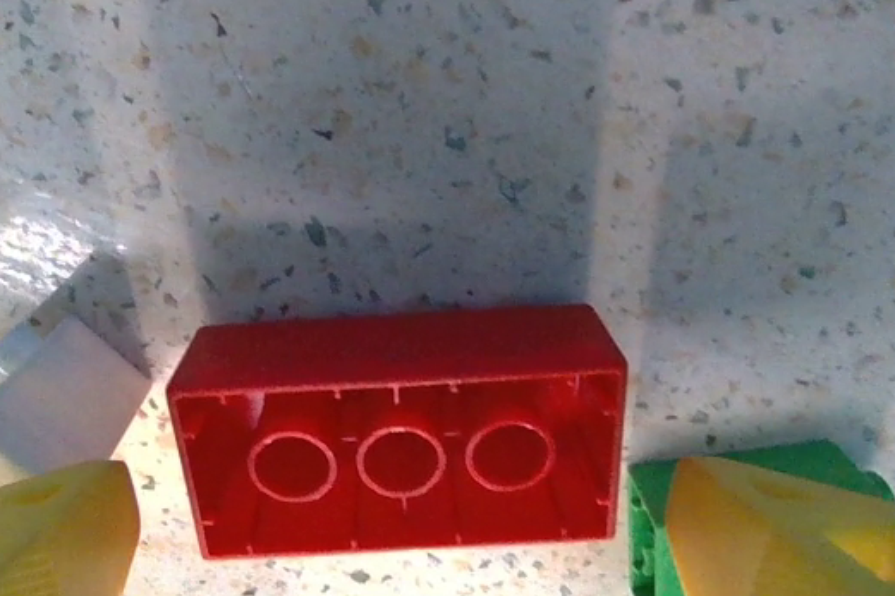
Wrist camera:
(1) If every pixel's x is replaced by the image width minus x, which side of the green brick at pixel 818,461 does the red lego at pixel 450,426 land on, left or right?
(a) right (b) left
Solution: (a)
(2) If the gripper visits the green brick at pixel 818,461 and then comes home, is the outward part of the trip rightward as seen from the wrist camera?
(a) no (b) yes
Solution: (b)
